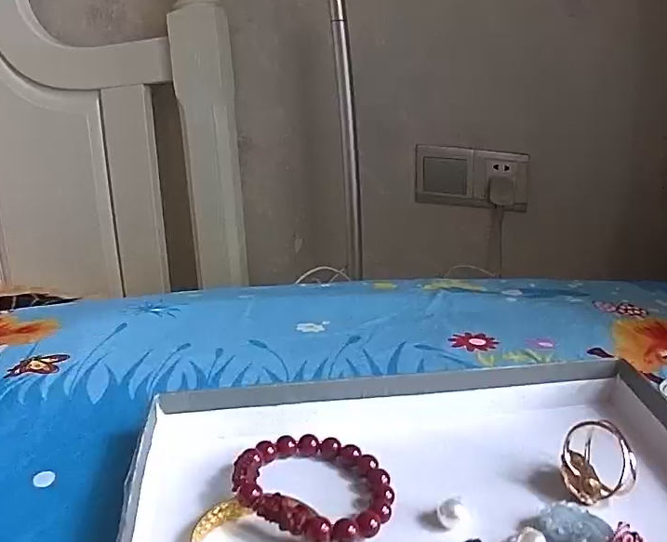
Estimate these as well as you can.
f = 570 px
From this vantage point, how far off is the spot at pixel [155, 508]?
a. 9.1 inches b. 5.7 inches
a.
How far back from the lens is the spot at pixel [559, 230]?
a. 179.6 inches b. 103.4 inches c. 59.5 inches d. 34.2 inches
d.
Hey, which is nearer the camera, the spot at pixel [407, 536] or the spot at pixel [403, 395]?
a. the spot at pixel [407, 536] b. the spot at pixel [403, 395]
a.
